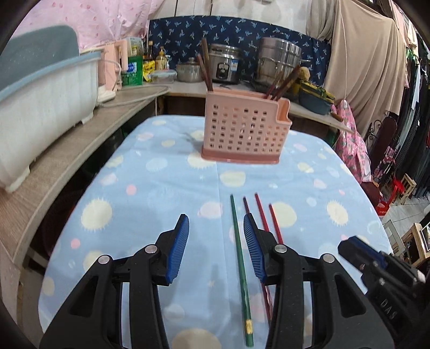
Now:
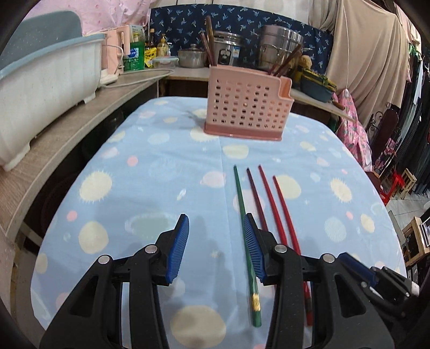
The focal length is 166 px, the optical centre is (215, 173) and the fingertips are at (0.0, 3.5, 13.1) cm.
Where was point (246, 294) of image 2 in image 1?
[240, 320]
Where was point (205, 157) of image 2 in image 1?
[202, 186]
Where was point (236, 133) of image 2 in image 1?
[233, 158]
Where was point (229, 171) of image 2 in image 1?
[226, 201]
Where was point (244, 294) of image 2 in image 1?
[238, 320]
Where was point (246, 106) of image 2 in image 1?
[243, 132]
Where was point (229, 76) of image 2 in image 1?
[225, 101]
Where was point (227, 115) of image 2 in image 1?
[224, 141]
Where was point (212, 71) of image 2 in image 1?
[208, 96]
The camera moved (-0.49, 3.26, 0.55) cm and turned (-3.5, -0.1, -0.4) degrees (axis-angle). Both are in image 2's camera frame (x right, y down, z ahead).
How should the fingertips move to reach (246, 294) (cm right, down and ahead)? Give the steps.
Match in image 1: (240, 320)
Lens distortion: too large to triangulate
Depth ≈ 13.8 cm
Right of the camera ≈ 3.3 cm
Down from the camera ≈ 12.8 cm
Offset = (right, down, depth) − fingertips = (3.3, 12.8, 13.8) − (0.0, 3.5, 13.1) = (3.3, 9.3, 0.7) cm
Between the fingers? no
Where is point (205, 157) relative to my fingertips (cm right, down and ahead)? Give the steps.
Match in image 1: (202, 186)
Lens distortion: small
Without the rotation = (202, 186) rotated by (3.5, 0.1, 0.4) degrees = (202, 176)
Parallax in y = 176 − 157 = 19 px
Pixels from centre = 176 − 173 = 3 px
Depth = (focal length × move down − pixels from centre × move ahead) ÷ parallax = (166 × 3.26 − 3 × 0.55) ÷ 19 = (541.16 − 1.65) ÷ 19 = 539.51 ÷ 19 = 28.4 cm
Right of the camera = (x − centre x) × depth ÷ focal length = (205 − 215) × 28.4 ÷ 166 = -1.7 cm
Down from the camera = (y − centre y) × depth ÷ focal length = (157 − 173) × 28.4 ÷ 166 = -2.7 cm
Offset = (right, down, depth) − fingertips = (-1.7, -2.7, 28.4) − (0.0, 3.5, 13.1) = (-1.7, -6.2, 15.3) cm
Between the fingers? no
